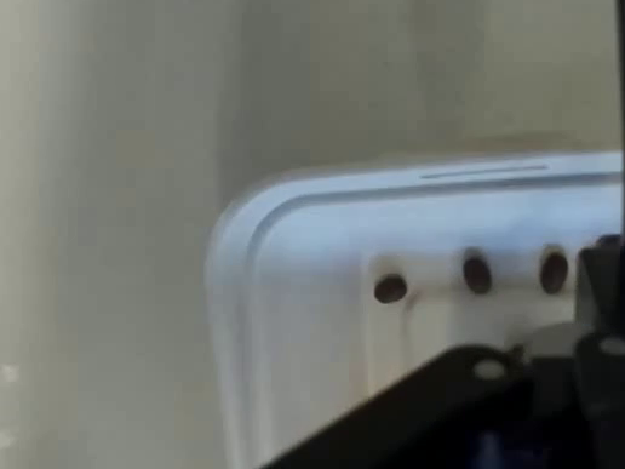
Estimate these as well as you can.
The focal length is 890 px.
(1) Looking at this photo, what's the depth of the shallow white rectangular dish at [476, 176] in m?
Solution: Estimated at 0.220 m.
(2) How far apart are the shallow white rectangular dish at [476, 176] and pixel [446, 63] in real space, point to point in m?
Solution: 0.076 m
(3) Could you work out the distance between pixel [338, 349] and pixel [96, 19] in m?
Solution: It's about 0.156 m.
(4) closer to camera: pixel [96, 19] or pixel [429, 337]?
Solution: Pretty sure it's pixel [429, 337].
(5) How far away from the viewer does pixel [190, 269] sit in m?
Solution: It's roughly 0.328 m from the lens.
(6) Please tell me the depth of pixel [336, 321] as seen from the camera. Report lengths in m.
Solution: About 0.286 m from the camera.
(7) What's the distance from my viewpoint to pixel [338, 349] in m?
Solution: It's about 0.286 m away.
